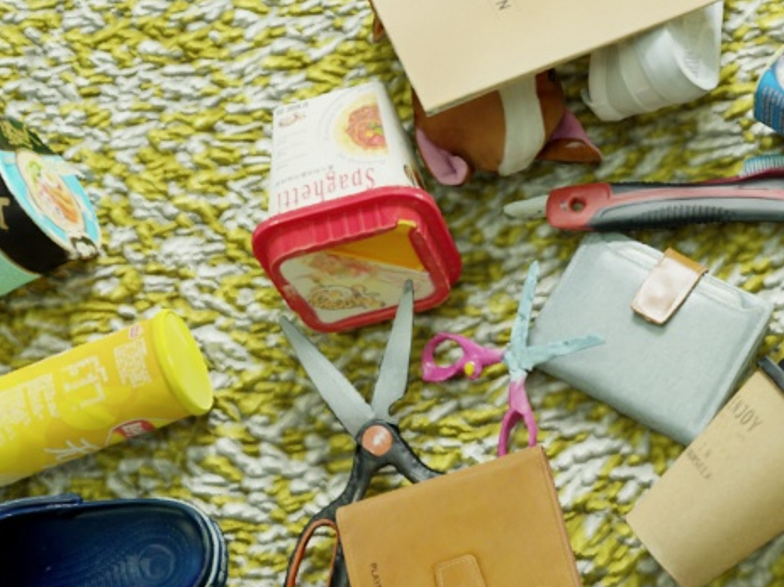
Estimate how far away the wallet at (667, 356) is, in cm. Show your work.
Edges: (553, 286), (742, 380)
Physical span parallel to the image plane ≈ 13.0 cm
Span in pixels = sqrt((742 - 553)^2 + (380 - 286)^2) = 211 px
Focal length ≈ 1560 px
Depth = focal length * physical span / span in pixels = 1560 * 13.0 / 211 = 96.1 cm
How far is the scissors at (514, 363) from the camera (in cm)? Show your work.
Edges: (422, 372), (539, 270)
Physical span parallel to the image plane ≈ 9.6 cm
Span in pixels = sqrt((539 - 422)^2 + (372 - 270)^2) = 155 px
Depth = focal length * physical span / span in pixels = 1560 * 9.6 / 155 = 96.6 cm
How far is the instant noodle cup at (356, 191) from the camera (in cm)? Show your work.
Edges: (290, 104), (386, 321)
Physical span parallel to the image plane ≈ 15.0 cm
Span in pixels = sqrt((386 - 290)^2 + (321 - 104)^2) = 237 px
Depth = focal length * physical span / span in pixels = 1560 * 15.0 / 237 = 98.7 cm
